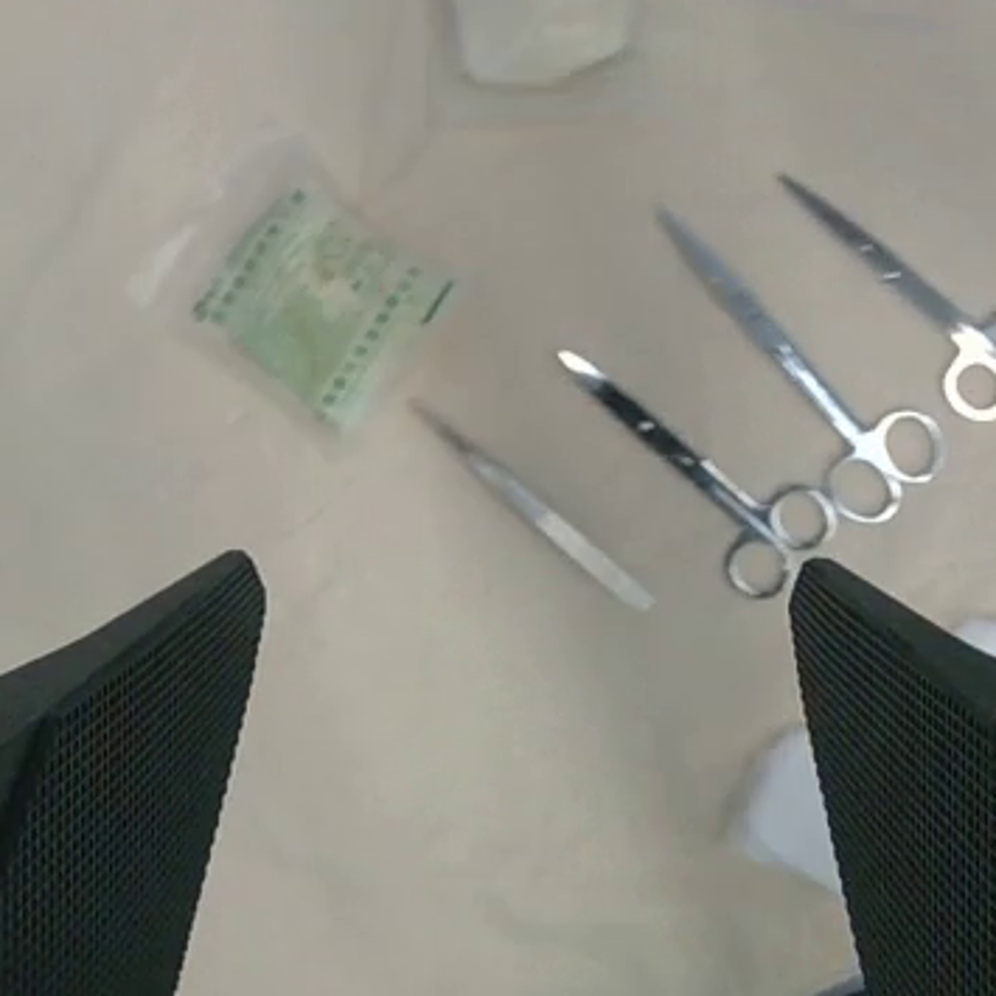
**Would tapping the green printed packet at <318, 298> from the left move it closer to the middle of the image?**
yes

**Suppose the thin metal instrument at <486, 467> was accidentally set down in the scissors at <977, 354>'s spot. To return it, should it go left or right in this view?**
left

**Compared with the spot now at the image centre, does the scissors slip out of the picture later or earlier when the camera turns left?**
earlier

**If the green printed packet at <318, 298> were nudged away from the picture's centre line, which way would it travel, left or right?**
left

**With scissors working up from the picture's bottom, which of the thin metal instrument or the green printed packet at <318, 298> do they reach first?**
the thin metal instrument

